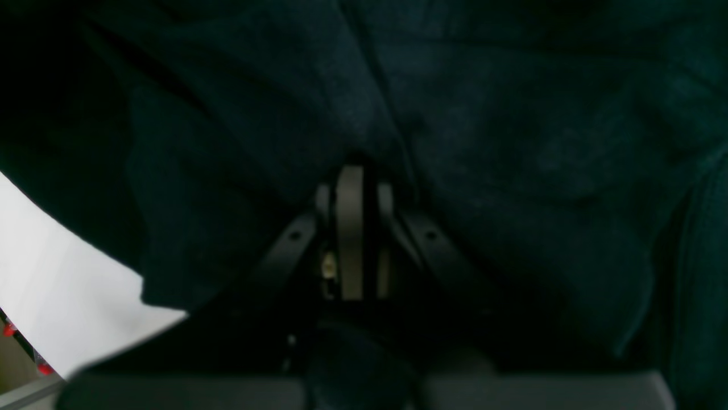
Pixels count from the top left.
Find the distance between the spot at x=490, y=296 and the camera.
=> ~2.5 inches
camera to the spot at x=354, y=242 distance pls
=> ~3.7 inches
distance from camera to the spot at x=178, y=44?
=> ~4.8 inches
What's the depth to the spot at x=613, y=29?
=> ~3.6 inches
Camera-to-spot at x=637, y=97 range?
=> ~3.6 inches
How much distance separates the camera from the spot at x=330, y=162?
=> ~4.7 inches
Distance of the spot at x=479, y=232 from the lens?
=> ~4.3 inches
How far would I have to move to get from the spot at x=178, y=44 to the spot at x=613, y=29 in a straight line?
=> ~5.9 inches
